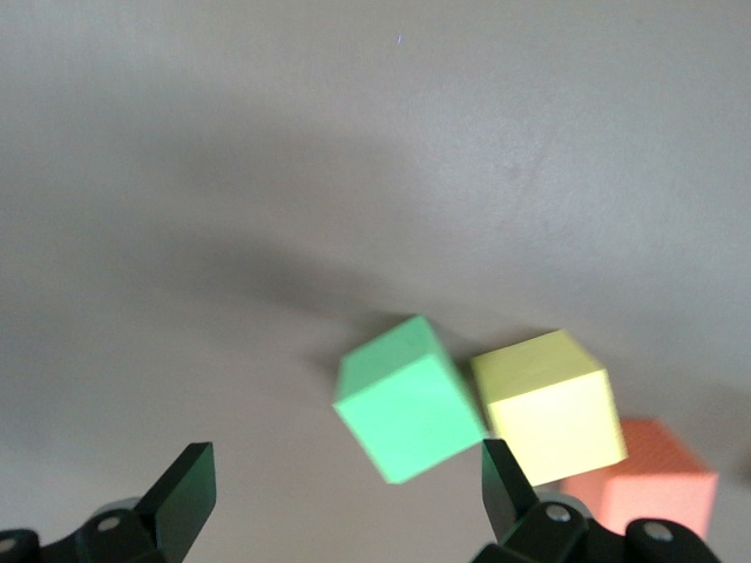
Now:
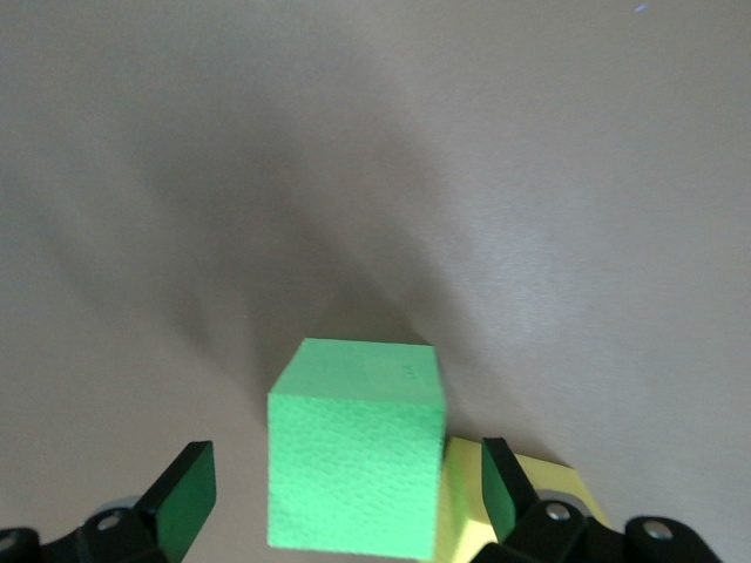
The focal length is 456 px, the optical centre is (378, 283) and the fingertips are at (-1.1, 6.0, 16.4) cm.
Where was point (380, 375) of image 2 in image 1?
[395, 356]
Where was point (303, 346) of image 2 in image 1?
[344, 364]
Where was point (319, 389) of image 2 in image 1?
[363, 386]
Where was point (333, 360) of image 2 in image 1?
[365, 362]
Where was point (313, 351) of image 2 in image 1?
[352, 363]
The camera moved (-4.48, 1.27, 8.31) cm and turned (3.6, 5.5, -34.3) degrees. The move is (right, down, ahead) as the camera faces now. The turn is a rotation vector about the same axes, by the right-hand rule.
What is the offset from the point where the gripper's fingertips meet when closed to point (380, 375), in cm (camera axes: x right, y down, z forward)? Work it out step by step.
Match in image 1: (395, 356)
Lens distortion: small
With the camera's turn undone = (395, 356) rotated by (-3.6, -5.5, 34.3) degrees = (300, 369)
Parallax in x = 300 - 380 = -80 px
Pixels from centre = 300 - 378 = -78 px
Depth = (focal length * move right - pixels from centre * move ahead) / parallax = (456 * (-4.48) - (-78) * 8.31) / (-80) = (-2042.88 - (-648.18)) / (-80) = -1394.7 / (-80) = 17.4 cm
Right of the camera = (x - centre x) * depth / focal length = (380 - 378) * 17.4 / 456 = 0.1 cm
Down from the camera = (y - centre y) * depth / focal length = (375 - 283) * 17.4 / 456 = 3.5 cm
From the fingertips = (right, down, depth) - fingertips = (0.1, 3.5, 17.4) - (-1.1, 6.0, 16.4) = (1.2, -2.5, 1.0) cm
Would the fingertips close on that exact spot? no
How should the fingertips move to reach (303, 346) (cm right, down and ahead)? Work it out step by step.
Match in image 1: (344, 364)
Lens distortion: small
With the camera's turn undone = (344, 364) rotated by (-3.6, -5.5, 34.3) degrees = (252, 346)
Parallax in x = 252 - 303 = -51 px
Pixels from centre = 252 - 378 = -126 px
Depth = (focal length * move right - pixels from centre * move ahead) / parallax = (456 * (-4.48) - (-126) * 8.31) / (-51) = (-2042.88 - (-1047.06)) / (-51) = -995.82 / (-51) = 19.5 cm
Right of the camera = (x - centre x) * depth / focal length = (303 - 378) * 19.5 / 456 = -3.2 cm
Down from the camera = (y - centre y) * depth / focal length = (346 - 283) * 19.5 / 456 = 2.7 cm
From the fingertips = (right, down, depth) - fingertips = (-3.2, 2.7, 19.5) - (-1.1, 6.0, 16.4) = (-2.1, -3.3, 3.1) cm
Would the fingertips close on that exact spot? no
